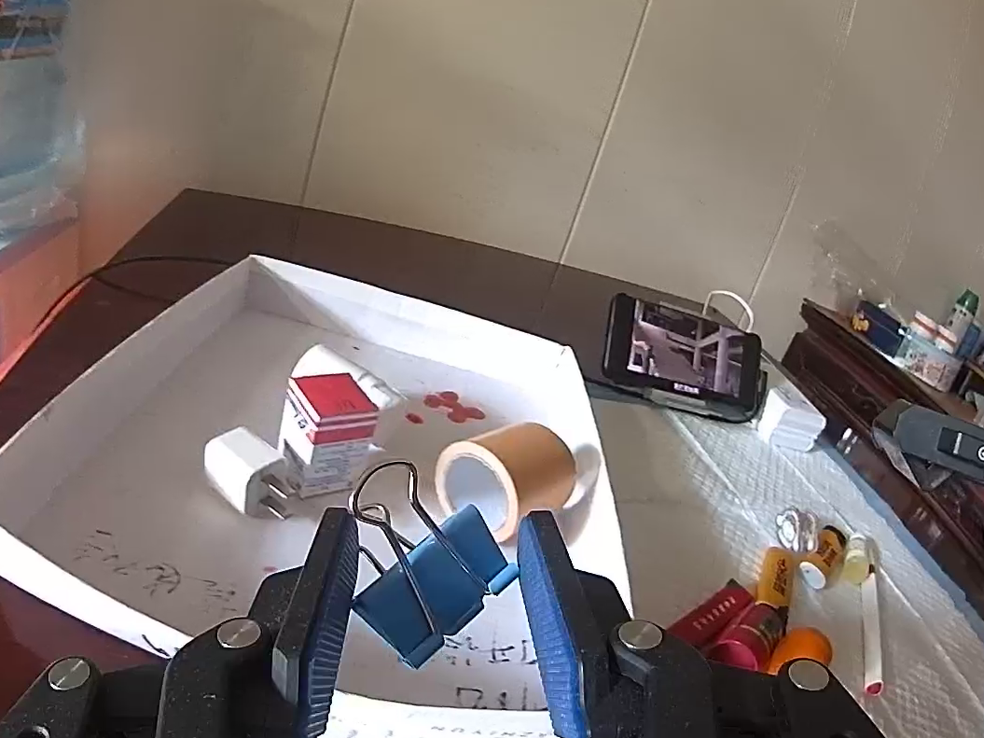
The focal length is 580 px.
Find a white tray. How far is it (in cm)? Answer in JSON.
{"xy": [68, 538], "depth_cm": 19.6}
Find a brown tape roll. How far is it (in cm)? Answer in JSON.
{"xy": [507, 472], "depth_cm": 24.6}
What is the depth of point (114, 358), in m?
0.251
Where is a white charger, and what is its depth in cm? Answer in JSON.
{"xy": [242, 467], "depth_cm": 23.2}
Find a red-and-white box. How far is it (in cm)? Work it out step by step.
Pixel: (330, 435)
Edges: (328, 374), (328, 492)
Size in pixels = 492 - 374 = 118 px
True size: about 5.5 cm
Depth = focal length * true size / size in pixels = 580 * 5.5 / 118 = 27.0 cm
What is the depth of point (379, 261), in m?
0.595
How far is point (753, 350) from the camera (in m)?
0.474
